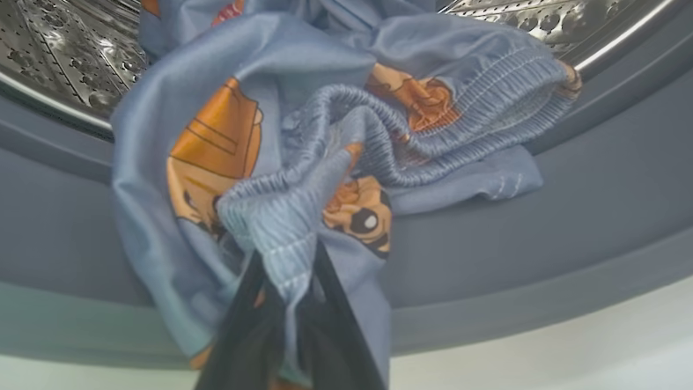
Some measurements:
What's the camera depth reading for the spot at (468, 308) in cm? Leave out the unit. 13.3
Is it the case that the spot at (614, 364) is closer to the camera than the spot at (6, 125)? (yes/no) No
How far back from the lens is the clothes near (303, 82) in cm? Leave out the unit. 12.4
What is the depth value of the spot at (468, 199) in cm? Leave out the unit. 14.8
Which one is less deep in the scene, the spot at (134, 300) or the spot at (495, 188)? spot at (134, 300)
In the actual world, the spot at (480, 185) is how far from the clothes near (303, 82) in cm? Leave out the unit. 6.6
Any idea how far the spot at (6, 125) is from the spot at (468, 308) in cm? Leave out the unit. 15.6
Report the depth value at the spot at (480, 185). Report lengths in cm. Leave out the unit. 14.4
